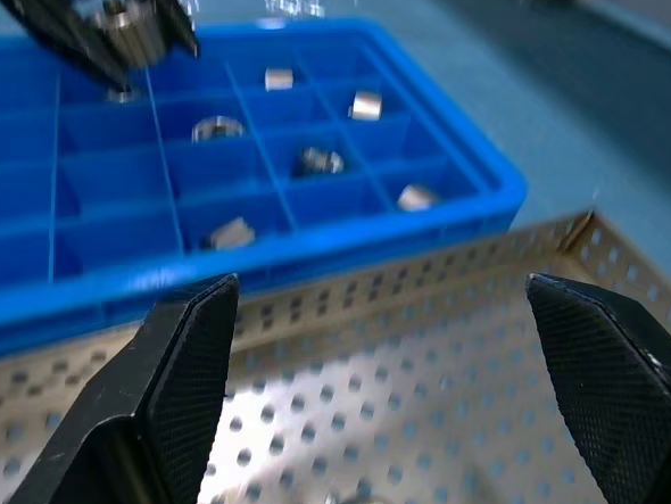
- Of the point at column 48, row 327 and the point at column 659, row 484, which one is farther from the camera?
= point at column 48, row 327
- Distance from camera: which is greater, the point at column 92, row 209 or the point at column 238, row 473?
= point at column 92, row 209
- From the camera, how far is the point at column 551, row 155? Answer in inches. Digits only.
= 14.5
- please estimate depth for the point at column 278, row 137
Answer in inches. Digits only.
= 11.0
